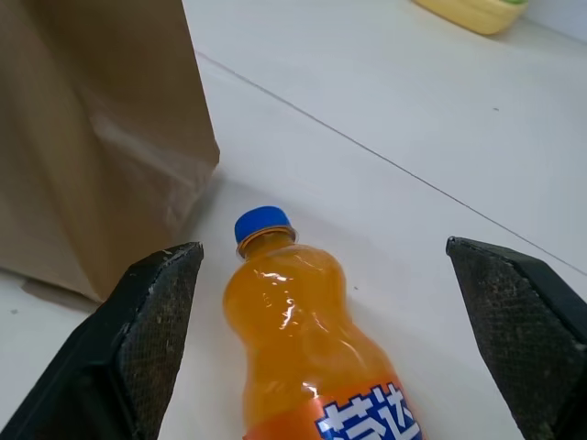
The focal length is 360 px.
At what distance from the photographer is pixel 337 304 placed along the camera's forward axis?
154mm

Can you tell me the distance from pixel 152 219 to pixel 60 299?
0.190ft

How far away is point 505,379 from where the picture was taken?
0.251ft

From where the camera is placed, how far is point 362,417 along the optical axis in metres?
0.12

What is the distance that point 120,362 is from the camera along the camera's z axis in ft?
0.19

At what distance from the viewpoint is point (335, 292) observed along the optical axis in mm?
157

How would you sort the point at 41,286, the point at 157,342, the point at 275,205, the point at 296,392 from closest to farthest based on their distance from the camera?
the point at 157,342
the point at 296,392
the point at 41,286
the point at 275,205

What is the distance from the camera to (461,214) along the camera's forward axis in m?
0.26

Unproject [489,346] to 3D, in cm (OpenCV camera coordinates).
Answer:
(4.6, 2.9, 8.3)

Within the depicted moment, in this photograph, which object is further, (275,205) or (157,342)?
(275,205)

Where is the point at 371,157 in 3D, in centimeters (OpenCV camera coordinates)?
(6.5, -4.9, 28.2)

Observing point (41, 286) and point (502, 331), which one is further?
point (41, 286)

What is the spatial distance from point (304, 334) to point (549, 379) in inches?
3.38

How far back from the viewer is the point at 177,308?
0.273 ft

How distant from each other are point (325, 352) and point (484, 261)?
0.07 meters

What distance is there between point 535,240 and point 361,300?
0.510 ft

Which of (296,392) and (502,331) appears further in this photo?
(296,392)

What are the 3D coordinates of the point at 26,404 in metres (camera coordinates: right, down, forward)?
(-0.040, 0.028, 0.055)

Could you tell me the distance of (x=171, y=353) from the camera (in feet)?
0.26

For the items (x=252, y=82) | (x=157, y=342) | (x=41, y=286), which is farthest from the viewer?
(x=252, y=82)

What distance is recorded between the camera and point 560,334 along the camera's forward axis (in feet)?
0.20

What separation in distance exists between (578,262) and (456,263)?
221mm

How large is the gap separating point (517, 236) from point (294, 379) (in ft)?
0.70
